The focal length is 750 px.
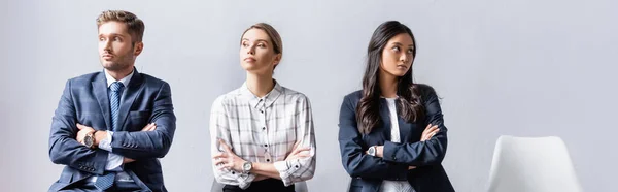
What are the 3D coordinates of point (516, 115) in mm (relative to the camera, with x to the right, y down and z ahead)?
(1273, 117, 4590)

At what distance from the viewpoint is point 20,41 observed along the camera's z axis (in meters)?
4.41

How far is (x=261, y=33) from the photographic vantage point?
338 cm

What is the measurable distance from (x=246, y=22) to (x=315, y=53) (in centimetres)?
45

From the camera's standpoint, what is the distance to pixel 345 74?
14.7ft

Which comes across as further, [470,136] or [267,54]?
[470,136]

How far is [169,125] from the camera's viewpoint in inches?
130

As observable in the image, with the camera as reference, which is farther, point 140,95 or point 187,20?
point 187,20

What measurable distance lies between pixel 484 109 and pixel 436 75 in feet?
1.23

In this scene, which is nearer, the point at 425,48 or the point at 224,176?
the point at 224,176

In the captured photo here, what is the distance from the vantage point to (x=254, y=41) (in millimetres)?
3363

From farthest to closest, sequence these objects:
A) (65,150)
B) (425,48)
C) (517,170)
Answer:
(425,48)
(517,170)
(65,150)

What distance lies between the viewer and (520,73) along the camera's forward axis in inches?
180

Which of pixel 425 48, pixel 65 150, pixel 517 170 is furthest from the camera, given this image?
pixel 425 48

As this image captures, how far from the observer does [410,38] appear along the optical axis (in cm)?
349

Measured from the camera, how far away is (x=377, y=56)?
3486mm

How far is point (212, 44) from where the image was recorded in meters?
4.44

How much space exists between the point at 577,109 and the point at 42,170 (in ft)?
10.7

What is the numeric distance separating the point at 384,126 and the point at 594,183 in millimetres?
1902

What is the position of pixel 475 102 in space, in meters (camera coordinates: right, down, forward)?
(1.02, 0.04, 4.57)

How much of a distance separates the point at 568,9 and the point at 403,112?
1744mm

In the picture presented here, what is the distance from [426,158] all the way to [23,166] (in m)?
2.51

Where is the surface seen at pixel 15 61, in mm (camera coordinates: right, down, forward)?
(-1730, -204, 4418)
